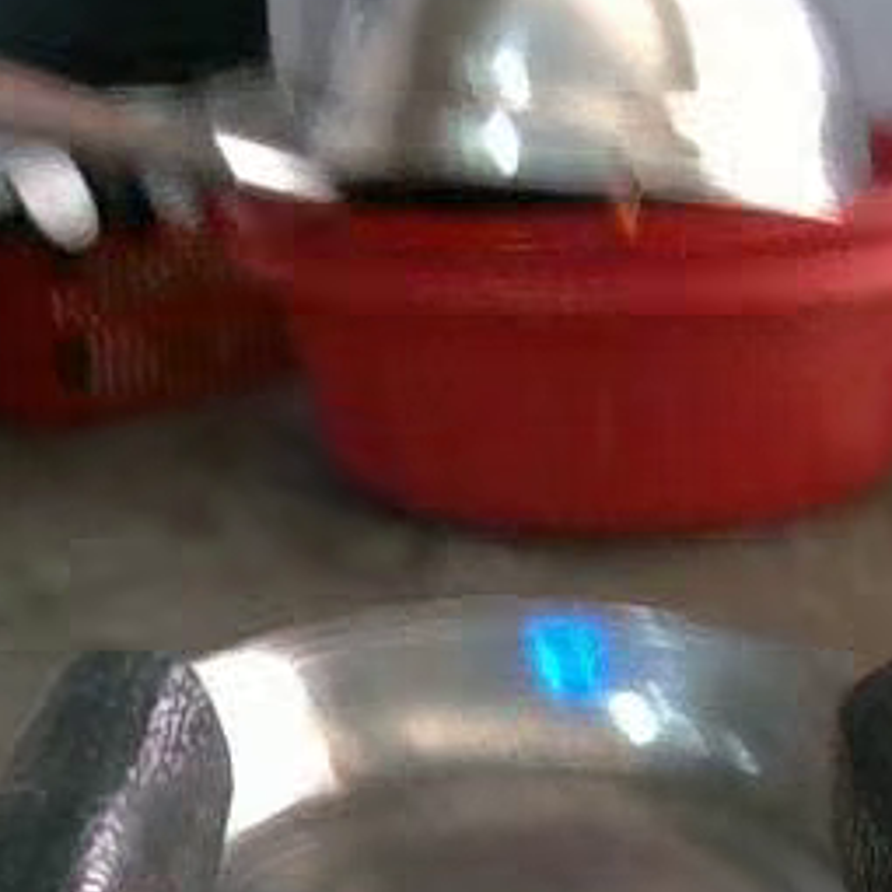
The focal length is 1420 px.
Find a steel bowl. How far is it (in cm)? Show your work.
Pixel: (557, 68)
Edge pixels: (336, 50), (852, 89)
Size in the image = √((852 − 336)² + (89 − 50)²) = 517 px
True size ≈ 17.0 cm
Depth = focal length × true size / size in the image = 1420 × 17.0 / 517 = 46.7 cm
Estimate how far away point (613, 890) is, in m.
0.275
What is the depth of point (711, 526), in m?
0.455
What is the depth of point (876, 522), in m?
0.467
